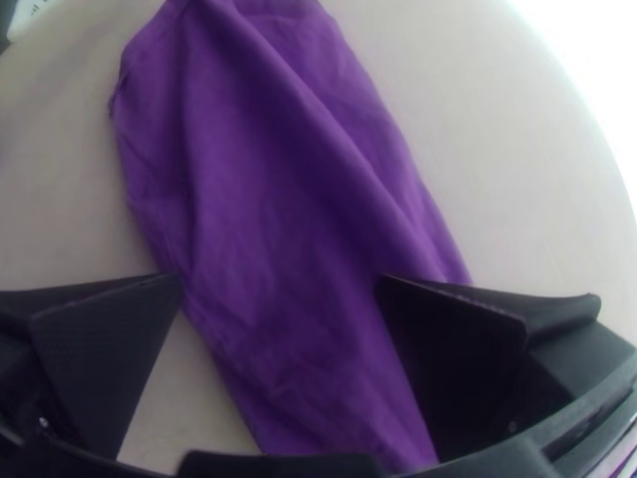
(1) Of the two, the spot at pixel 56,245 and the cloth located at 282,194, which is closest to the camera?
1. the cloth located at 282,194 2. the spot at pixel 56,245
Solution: 1
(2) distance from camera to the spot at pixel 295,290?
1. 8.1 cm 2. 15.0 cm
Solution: 2
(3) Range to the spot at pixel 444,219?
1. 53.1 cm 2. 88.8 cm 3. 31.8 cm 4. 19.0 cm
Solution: 4
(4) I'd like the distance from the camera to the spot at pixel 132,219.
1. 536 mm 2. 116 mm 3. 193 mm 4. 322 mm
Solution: 3
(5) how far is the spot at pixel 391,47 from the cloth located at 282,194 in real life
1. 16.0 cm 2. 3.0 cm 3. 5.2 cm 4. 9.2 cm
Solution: 1
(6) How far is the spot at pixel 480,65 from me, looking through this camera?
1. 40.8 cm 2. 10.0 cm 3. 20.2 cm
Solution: 3
